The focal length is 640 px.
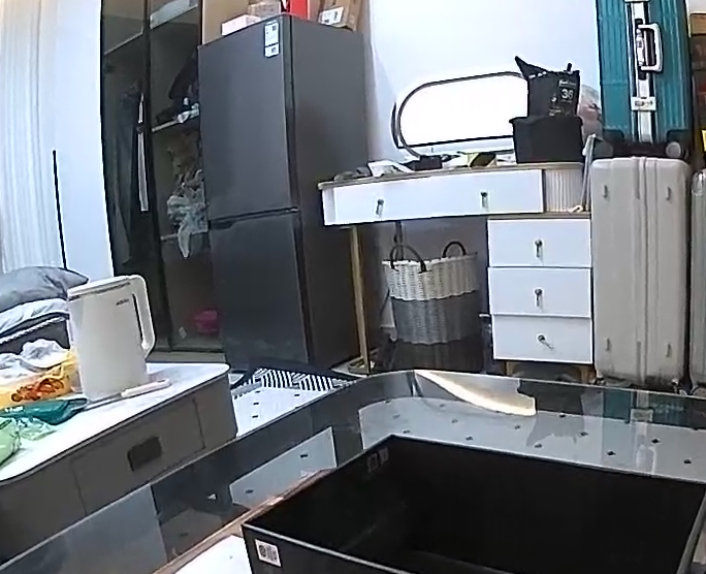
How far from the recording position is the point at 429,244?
2577 millimetres

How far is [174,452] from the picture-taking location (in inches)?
44.98

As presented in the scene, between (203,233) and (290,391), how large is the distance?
0.941 m

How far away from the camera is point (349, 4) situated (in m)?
2.697

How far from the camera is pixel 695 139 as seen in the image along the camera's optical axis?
5.736 feet

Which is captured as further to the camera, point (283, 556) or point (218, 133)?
point (218, 133)

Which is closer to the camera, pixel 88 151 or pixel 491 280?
pixel 491 280

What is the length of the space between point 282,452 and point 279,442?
0.030 meters

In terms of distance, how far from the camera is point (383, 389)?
2.491 ft

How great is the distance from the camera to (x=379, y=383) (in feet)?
2.511

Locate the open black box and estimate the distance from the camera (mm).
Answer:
(496, 543), 308 mm

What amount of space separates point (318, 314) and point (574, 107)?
1245 mm

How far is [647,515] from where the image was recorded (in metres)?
0.256

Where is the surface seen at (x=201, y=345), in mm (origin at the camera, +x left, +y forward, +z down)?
(736, 3023, 253)

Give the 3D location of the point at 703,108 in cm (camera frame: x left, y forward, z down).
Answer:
(-104.6, 173.9, -62.2)

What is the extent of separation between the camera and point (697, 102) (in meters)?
1.748

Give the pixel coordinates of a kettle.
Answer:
(109,337)

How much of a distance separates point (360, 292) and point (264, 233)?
0.467m

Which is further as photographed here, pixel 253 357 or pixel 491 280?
pixel 253 357
